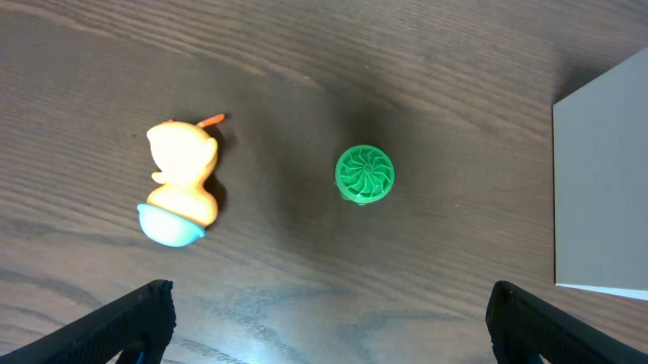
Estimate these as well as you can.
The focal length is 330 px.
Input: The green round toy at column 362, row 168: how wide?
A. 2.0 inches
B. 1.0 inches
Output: A. 2.0 inches
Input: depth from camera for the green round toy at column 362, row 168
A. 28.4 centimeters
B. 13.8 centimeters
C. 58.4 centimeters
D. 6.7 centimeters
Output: A. 28.4 centimeters
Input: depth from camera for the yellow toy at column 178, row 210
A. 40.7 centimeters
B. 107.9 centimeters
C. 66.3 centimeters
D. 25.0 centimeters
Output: D. 25.0 centimeters
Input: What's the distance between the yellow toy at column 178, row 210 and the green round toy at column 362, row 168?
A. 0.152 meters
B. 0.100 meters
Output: A. 0.152 meters
